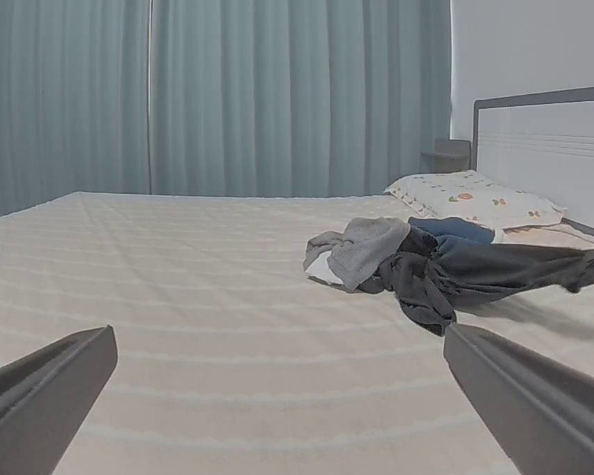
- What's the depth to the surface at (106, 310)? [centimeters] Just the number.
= 59.9
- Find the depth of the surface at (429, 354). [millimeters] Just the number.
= 522
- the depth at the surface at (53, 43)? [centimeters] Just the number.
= 161.5
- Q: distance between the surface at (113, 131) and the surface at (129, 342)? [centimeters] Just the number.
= 166.1
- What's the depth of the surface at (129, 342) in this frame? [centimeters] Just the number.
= 51.8
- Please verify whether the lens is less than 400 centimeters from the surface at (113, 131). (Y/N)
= Y.
